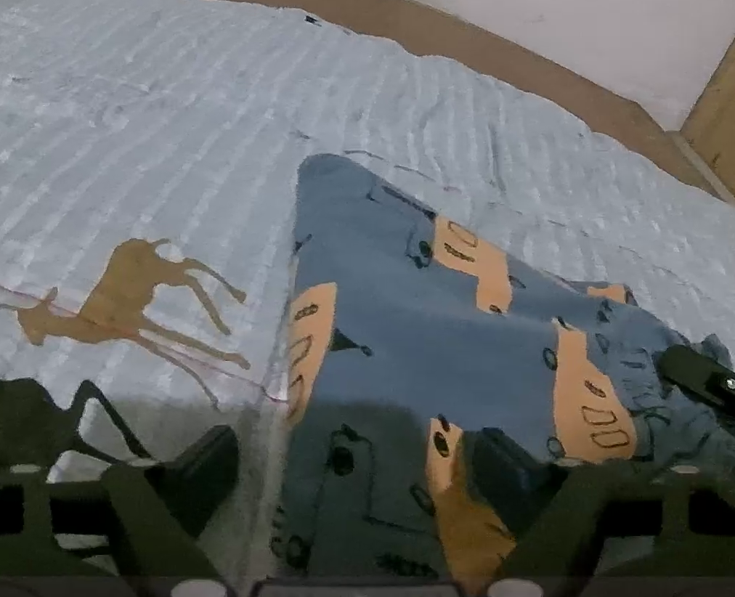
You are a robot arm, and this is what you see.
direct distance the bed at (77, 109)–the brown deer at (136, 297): 6.7 inches
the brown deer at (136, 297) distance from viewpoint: 7.3 inches
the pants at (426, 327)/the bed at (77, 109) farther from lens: The bed
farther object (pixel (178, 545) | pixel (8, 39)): Pixel (8, 39)
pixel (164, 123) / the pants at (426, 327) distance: 8.2 inches
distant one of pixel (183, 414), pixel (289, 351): Pixel (289, 351)
